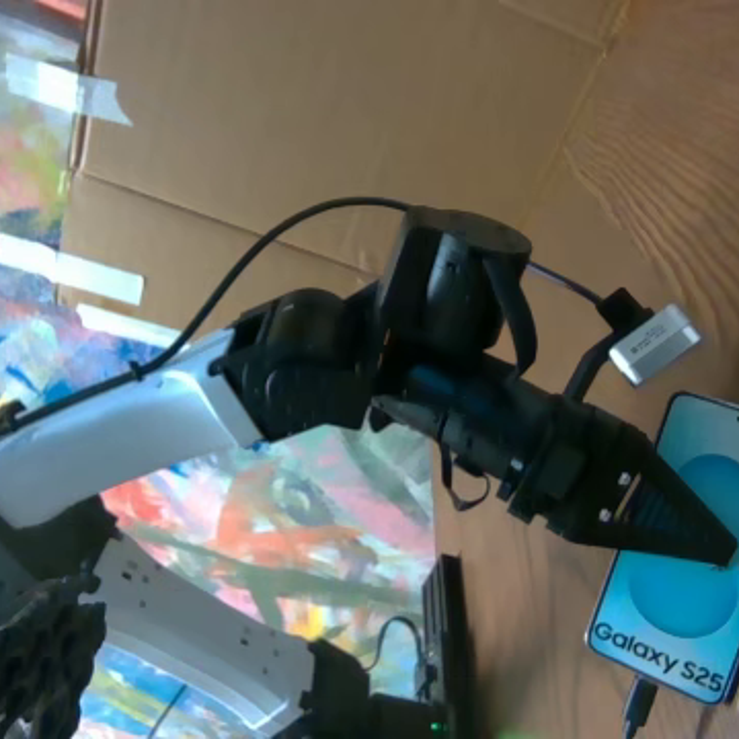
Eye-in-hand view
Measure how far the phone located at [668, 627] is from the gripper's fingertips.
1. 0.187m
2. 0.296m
2. 0.296m

